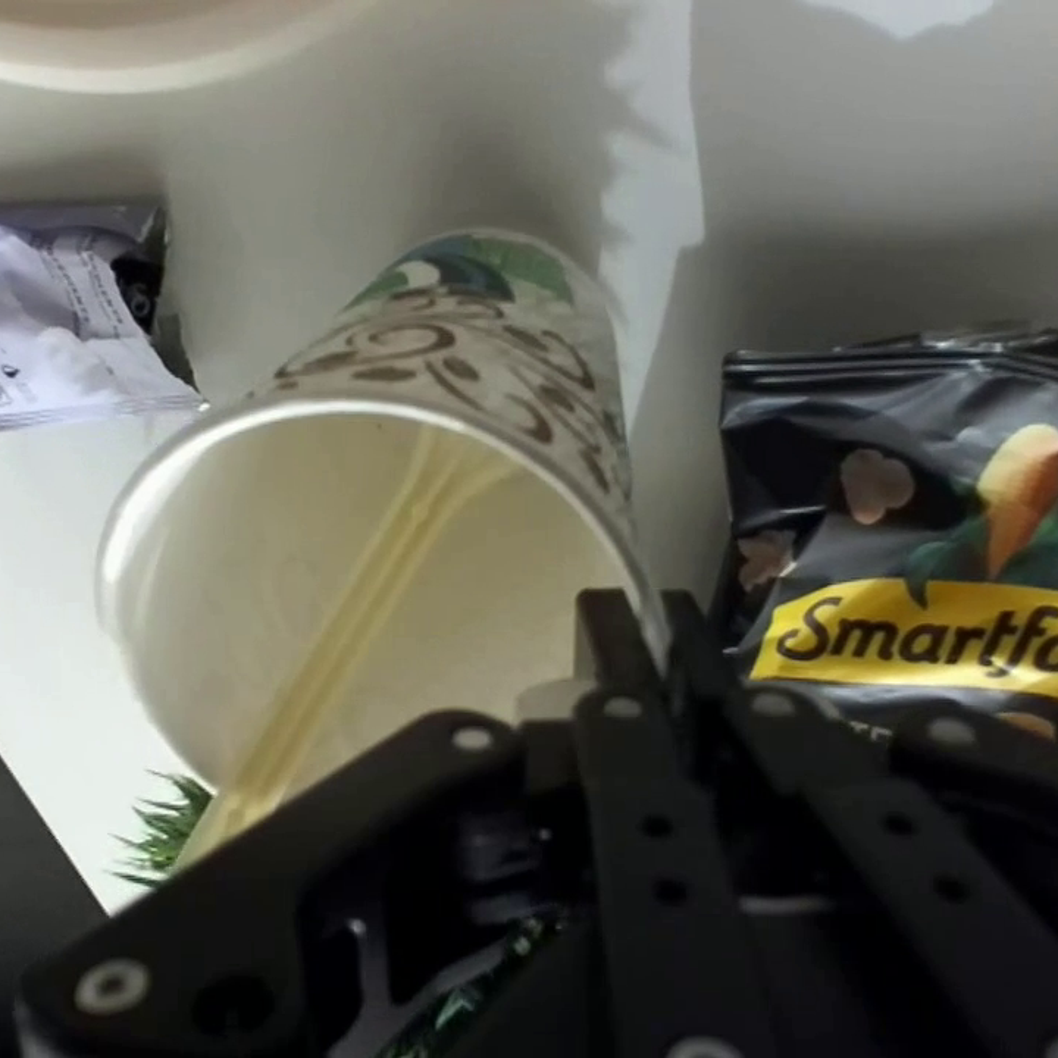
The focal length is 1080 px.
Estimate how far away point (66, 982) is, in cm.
8.5
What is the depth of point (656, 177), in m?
0.233
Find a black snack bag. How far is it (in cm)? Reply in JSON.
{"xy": [951, 588], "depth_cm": 24.4}
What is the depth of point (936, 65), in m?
0.213
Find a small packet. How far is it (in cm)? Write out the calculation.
Location: (44, 318)
Edges: (28, 206), (52, 423)
Apparent size = √((52 - 28)² + (423 - 206)²) = 218 px
True size ≈ 5.6 cm
Distance = focal length · true size / apparent size = 1080 · 5.6 / 218 = 27.7 cm
